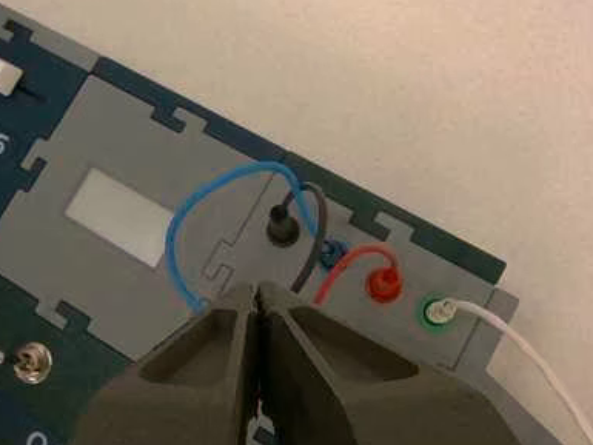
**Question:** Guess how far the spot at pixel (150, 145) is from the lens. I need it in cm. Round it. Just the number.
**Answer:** 29

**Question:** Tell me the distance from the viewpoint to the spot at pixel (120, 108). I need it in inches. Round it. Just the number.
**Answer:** 11

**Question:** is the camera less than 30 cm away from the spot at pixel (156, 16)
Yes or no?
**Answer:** no

